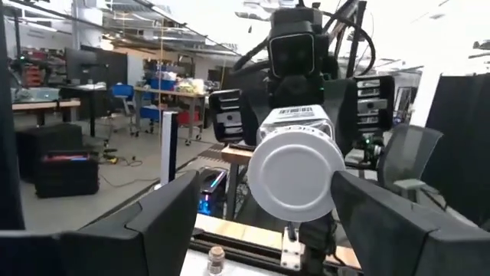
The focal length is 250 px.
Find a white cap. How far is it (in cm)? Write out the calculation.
Pixel: (296, 160)
Edge pixels: (282, 218), (308, 126)
Span in pixels = √((308 − 282)² + (218 − 126)²) = 96 px
True span ≈ 4.3 cm
Depth = focal length × true span / span in pixels = 250 × 4.3 / 96 = 11.2 cm
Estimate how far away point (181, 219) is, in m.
0.08
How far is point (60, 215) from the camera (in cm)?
218.6
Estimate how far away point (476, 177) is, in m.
2.64
